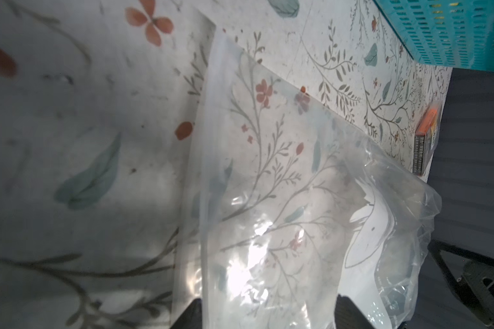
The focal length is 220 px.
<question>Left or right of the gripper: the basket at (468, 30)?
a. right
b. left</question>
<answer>a</answer>
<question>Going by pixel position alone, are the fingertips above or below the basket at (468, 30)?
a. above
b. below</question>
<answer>b</answer>
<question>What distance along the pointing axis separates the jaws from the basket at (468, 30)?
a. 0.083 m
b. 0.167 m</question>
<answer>b</answer>
